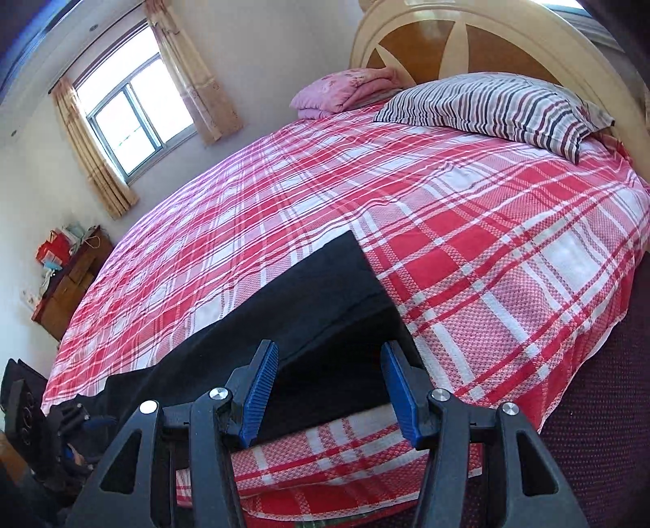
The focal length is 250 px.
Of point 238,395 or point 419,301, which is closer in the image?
point 238,395

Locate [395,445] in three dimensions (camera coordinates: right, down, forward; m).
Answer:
(0.033, 0.082, 0.100)

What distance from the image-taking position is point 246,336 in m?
0.175

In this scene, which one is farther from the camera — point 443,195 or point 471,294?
point 443,195

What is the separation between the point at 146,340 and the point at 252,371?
34.8 cm

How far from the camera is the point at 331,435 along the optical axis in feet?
0.367

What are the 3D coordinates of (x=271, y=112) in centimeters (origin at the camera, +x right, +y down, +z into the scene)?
(-49.6, -147.8, 181.1)

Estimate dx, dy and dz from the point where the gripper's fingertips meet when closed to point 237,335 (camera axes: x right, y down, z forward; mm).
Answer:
(-71, 7, 52)

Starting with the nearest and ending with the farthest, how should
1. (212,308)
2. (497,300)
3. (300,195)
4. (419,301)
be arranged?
(497,300) < (419,301) < (212,308) < (300,195)

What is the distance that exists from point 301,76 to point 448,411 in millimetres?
2454

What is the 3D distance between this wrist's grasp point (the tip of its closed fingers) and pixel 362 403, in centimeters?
3.5

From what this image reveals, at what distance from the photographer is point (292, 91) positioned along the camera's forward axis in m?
1.737

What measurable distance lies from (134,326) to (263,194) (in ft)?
1.270

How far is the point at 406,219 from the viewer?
0.222 m

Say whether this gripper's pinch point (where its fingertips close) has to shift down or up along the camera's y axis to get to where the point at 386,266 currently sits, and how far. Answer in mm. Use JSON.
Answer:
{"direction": "up", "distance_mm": 46}

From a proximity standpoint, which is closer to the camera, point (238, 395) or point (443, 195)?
point (238, 395)

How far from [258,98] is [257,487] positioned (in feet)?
7.891

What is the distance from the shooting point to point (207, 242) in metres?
0.462

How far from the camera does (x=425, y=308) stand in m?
0.143

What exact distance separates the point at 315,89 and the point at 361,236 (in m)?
1.149

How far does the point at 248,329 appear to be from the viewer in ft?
0.588

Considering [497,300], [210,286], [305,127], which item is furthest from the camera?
[305,127]

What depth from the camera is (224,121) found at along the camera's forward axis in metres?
1.677

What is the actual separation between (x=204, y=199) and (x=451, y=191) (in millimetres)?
756

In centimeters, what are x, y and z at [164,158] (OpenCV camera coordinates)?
(-154.2, -114.2, 178.6)

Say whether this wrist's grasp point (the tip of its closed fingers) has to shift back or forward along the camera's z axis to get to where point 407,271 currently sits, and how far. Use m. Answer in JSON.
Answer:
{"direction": "forward", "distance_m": 0.042}

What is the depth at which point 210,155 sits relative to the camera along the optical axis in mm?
1909
